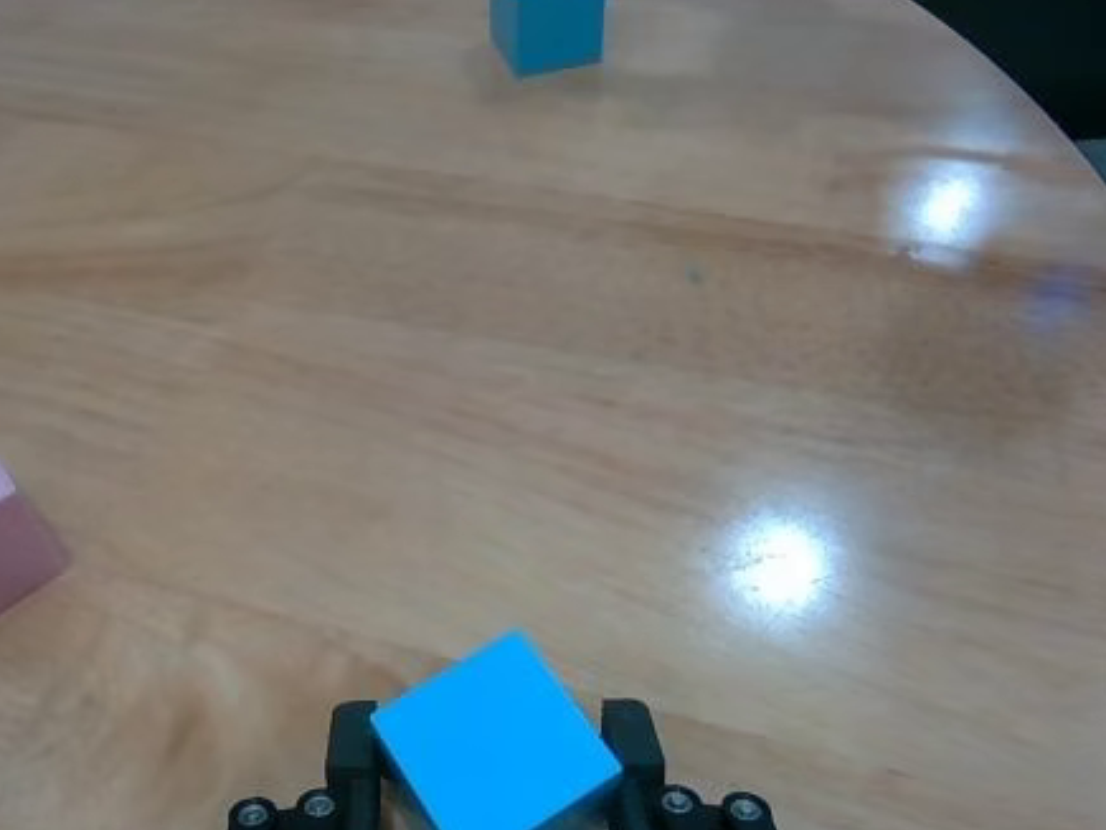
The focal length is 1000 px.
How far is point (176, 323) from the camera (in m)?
0.266
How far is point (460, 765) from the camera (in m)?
0.158
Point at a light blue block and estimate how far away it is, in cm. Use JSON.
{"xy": [506, 772], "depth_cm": 15.7}
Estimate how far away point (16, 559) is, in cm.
20.9
